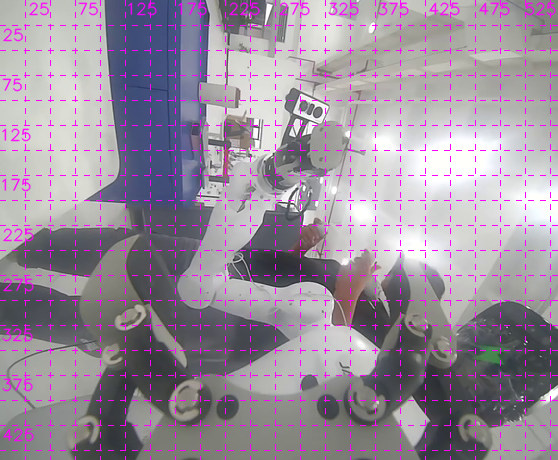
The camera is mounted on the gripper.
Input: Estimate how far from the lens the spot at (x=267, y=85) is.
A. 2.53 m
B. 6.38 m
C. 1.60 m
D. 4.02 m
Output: B
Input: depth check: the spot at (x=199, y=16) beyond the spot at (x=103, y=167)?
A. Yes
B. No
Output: A
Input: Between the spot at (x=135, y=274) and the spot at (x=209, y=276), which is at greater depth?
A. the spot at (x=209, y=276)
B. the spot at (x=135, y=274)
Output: A
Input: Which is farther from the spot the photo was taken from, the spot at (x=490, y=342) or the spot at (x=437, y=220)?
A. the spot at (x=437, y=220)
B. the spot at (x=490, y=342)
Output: A
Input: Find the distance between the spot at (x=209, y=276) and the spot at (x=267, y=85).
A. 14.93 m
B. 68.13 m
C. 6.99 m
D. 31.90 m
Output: C
